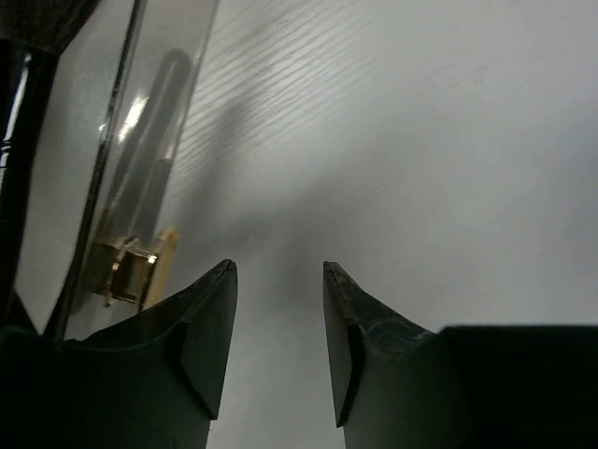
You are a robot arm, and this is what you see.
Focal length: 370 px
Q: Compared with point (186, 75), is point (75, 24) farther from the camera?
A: no
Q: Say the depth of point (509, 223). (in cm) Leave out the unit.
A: 25.0
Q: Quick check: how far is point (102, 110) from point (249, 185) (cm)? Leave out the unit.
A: 10.1
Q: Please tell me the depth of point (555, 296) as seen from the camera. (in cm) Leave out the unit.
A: 26.3
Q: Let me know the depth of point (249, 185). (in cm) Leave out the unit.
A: 23.9
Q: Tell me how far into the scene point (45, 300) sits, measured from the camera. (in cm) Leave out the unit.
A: 25.3
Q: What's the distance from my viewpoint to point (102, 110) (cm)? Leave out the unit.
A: 22.6
